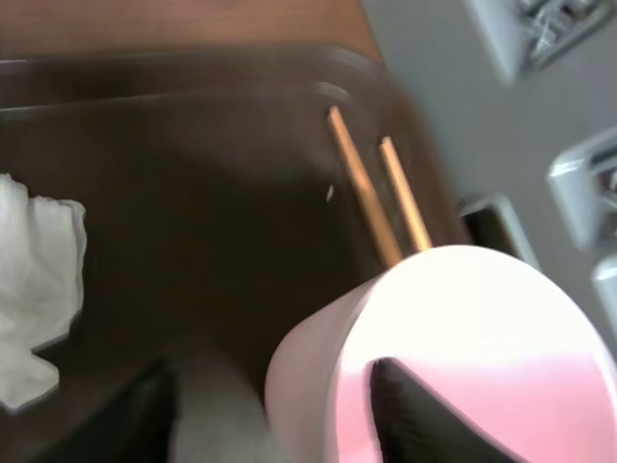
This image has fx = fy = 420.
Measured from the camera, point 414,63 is 8.3 inches away.
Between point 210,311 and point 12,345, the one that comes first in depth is point 12,345.
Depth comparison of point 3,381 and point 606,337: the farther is point 606,337.
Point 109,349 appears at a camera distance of 5.4 inches.
